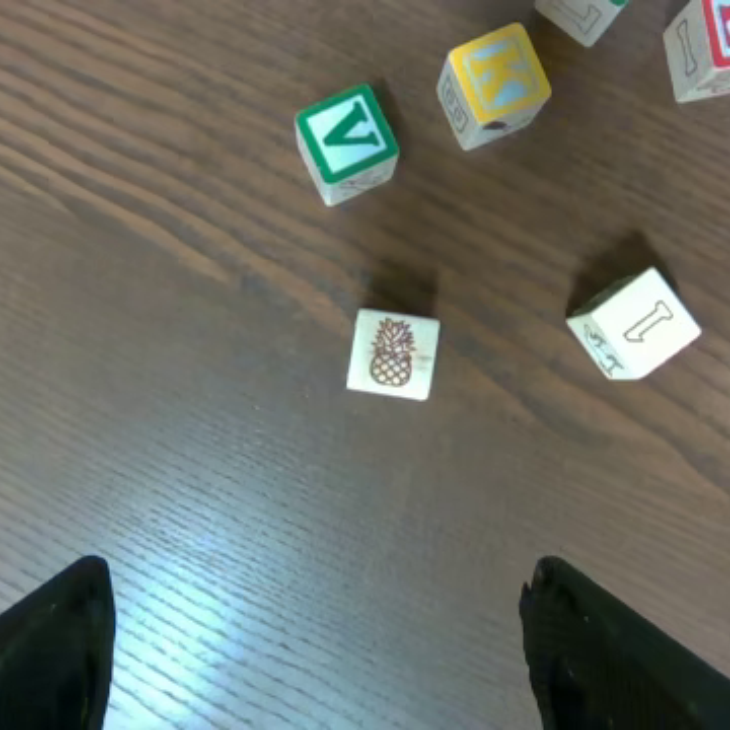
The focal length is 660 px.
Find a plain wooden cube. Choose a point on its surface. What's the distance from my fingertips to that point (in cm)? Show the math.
Where the fingertips would meet: at (306, 599), depth: about 9.5 cm
Plain wooden cube: at (635, 325), depth: about 23.7 cm
Forward = object depth - fingertip depth = 23.7 - 9.5 = 14.2 cm
Right of the fingertips: about 11.7 cm
Down from the fingertips: about -4.8 cm
Distance = sqrt(forward^2 + right^2 + down^2) = sqrt(14.2^2 + 11.7^2 + (-4.8)^2) = 19.0 cm
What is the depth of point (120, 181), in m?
0.275
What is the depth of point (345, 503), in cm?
26.9
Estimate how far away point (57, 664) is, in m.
0.076
